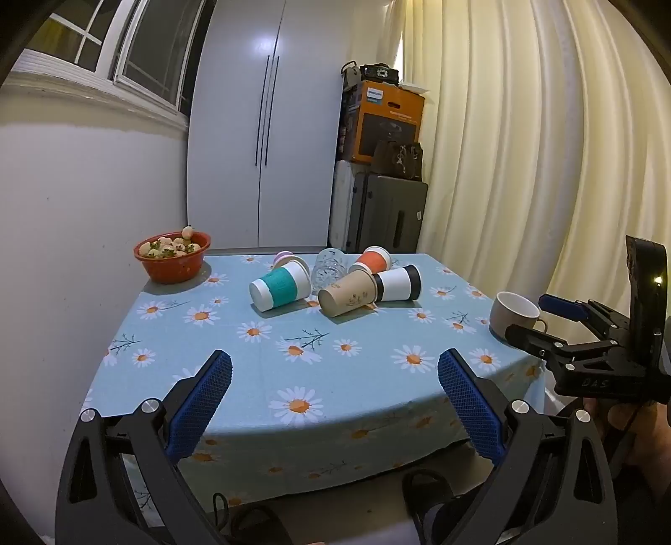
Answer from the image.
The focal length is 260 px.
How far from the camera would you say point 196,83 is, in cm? 111.7 cm
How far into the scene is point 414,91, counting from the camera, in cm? 125.9 cm
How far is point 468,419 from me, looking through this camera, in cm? 7.9 cm
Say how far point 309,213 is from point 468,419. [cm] 178.7 cm
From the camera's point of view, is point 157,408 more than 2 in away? yes
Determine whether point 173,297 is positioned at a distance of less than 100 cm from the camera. yes
